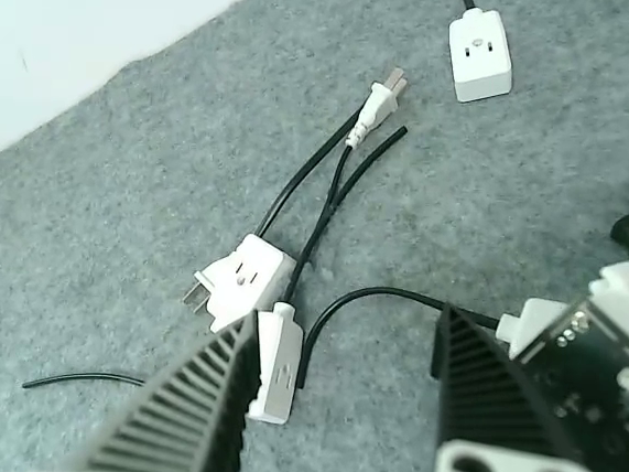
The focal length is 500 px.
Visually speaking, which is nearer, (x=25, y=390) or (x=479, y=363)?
(x=479, y=363)

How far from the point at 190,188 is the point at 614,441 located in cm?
28.5

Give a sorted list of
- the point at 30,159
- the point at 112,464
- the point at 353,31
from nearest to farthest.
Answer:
the point at 112,464, the point at 353,31, the point at 30,159

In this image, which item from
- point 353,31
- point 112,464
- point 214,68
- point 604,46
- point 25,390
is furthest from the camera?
point 214,68

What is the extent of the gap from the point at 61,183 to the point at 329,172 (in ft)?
0.769

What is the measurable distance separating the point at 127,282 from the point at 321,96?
0.590 ft

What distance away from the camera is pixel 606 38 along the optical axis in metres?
0.278

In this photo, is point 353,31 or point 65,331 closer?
point 65,331

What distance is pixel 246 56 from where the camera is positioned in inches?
15.31

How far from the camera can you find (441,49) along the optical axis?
31.9cm

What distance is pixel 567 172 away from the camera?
9.88 inches

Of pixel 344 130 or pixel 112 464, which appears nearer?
pixel 112 464

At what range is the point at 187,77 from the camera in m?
0.403

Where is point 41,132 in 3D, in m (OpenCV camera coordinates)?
(-0.244, -0.092, 0.445)

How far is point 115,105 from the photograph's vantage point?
422 mm

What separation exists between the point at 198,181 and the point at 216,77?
97mm

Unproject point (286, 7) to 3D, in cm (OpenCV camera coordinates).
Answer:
(-2.2, -18.2, 39.7)

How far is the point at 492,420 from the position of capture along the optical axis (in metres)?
0.085

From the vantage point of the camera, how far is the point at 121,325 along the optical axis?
1.028 ft

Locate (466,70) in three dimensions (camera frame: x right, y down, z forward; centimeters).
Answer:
(8.6, -9.4, 28.3)

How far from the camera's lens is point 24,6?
1.220ft

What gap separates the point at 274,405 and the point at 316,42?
0.259 metres

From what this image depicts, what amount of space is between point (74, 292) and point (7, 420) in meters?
0.088
